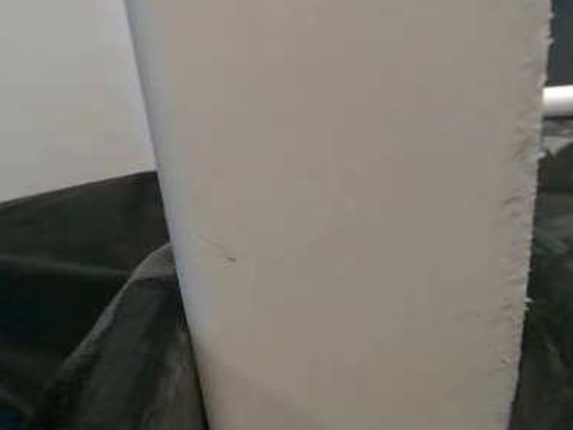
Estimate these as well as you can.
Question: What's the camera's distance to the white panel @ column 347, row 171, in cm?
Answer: approx. 5.9 cm

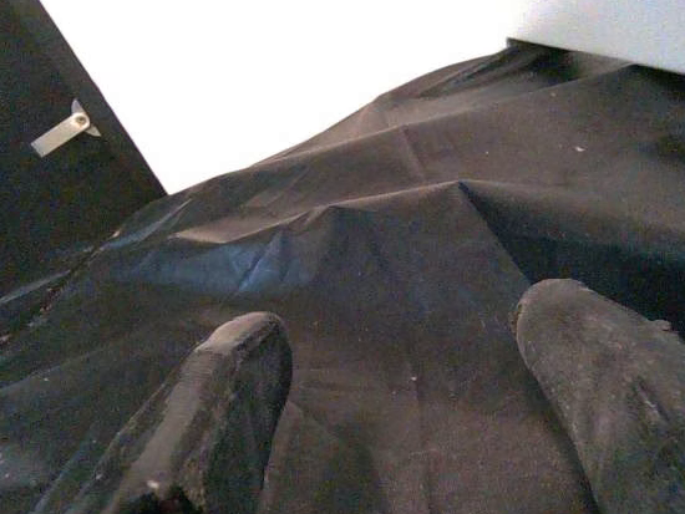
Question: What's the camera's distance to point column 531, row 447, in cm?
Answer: approx. 10.6 cm

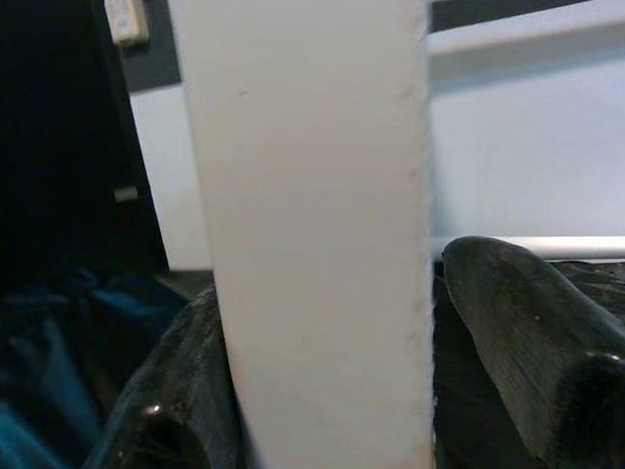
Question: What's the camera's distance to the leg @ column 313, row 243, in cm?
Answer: approx. 6.2 cm

